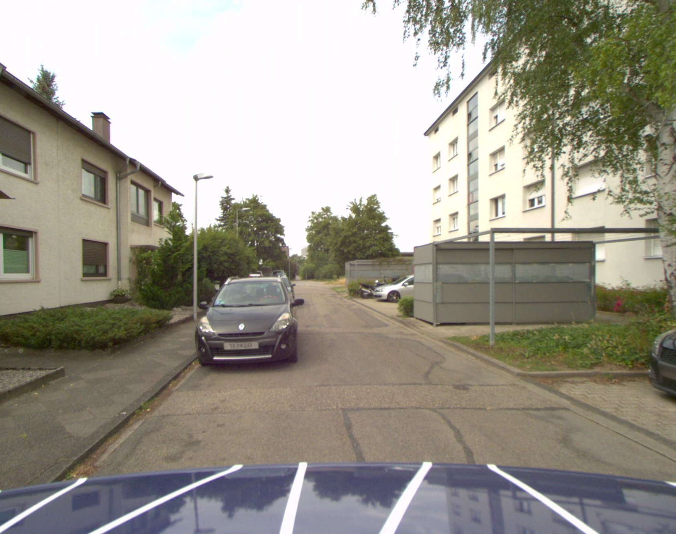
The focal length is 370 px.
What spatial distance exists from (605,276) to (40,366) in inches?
712

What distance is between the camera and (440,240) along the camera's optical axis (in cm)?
3167

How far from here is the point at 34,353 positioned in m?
5.68

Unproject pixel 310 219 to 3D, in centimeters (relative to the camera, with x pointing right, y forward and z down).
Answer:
(-453, 5951, -763)

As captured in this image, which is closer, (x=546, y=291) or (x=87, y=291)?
(x=546, y=291)

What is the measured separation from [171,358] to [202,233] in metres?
18.6

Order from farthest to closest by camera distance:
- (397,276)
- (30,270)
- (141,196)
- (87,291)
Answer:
(397,276) → (141,196) → (87,291) → (30,270)

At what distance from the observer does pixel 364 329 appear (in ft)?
35.8

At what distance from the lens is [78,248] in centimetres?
1157

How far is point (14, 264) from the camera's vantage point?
9087mm

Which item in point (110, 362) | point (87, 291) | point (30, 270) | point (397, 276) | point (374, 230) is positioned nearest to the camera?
point (110, 362)

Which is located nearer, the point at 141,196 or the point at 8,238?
the point at 8,238

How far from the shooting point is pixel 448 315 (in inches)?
406

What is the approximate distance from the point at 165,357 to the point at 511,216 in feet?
66.2

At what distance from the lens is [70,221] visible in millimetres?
11190

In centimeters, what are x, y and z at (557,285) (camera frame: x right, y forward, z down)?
(592, 1063, 53)

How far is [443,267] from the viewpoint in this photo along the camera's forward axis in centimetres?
1029

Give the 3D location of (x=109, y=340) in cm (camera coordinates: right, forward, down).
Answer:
(-409, 618, 131)

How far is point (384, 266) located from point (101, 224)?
17999 mm

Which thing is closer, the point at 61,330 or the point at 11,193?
the point at 61,330

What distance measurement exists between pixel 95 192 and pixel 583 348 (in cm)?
1523

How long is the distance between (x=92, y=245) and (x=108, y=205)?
1.98 m

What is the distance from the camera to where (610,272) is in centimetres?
1513
